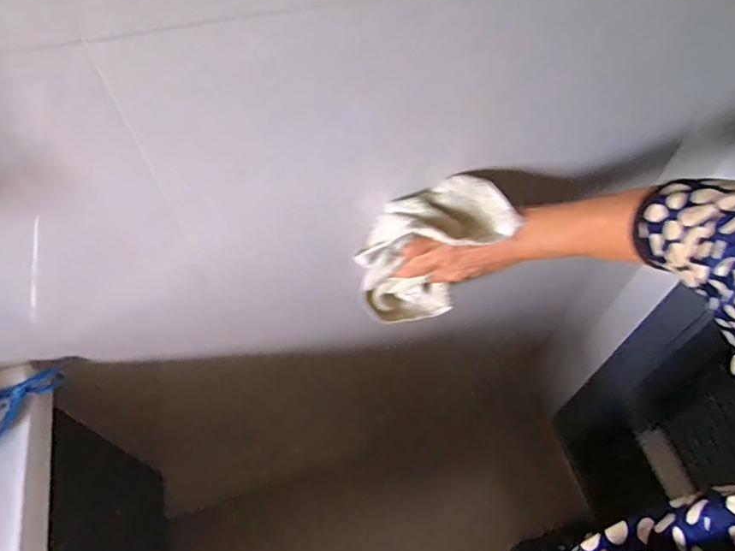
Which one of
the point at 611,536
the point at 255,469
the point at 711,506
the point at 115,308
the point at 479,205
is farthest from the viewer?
the point at 255,469

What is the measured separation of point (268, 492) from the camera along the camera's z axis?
3.809ft

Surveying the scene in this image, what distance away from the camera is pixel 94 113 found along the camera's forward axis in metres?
0.34

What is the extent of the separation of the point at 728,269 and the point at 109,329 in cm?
56.3

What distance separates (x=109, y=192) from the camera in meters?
0.40

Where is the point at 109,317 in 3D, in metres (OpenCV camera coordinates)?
(-0.266, 0.043, 0.566)

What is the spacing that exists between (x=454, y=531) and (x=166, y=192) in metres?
1.11

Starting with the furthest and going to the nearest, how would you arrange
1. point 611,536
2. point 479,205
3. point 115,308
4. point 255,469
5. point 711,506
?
point 255,469, point 115,308, point 479,205, point 611,536, point 711,506

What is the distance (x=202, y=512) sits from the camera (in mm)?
1081

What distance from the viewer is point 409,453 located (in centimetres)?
124.5

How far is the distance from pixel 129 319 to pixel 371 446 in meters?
0.80

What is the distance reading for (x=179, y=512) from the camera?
1061mm

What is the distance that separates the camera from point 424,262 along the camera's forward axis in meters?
0.53

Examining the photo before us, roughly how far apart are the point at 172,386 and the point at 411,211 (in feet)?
2.79

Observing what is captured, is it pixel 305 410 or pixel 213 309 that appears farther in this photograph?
pixel 305 410

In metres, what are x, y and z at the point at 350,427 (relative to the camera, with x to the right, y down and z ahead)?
(-0.038, 0.354, 1.255)

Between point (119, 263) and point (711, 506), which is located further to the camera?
point (119, 263)

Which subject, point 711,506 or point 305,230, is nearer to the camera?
point 711,506

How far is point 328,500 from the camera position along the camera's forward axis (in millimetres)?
1207

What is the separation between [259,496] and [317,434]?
0.17 meters

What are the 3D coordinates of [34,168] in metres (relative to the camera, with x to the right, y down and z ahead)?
(-0.221, -0.071, 0.363)

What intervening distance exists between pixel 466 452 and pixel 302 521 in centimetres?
39.4

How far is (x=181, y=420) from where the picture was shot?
1.14m
